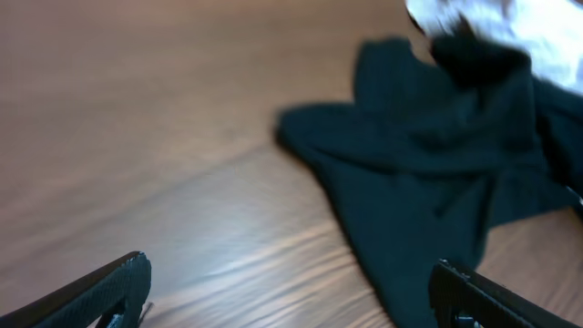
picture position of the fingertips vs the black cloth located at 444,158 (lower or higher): Lower.
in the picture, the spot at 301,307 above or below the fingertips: Below.
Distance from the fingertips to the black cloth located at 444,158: 303 mm.
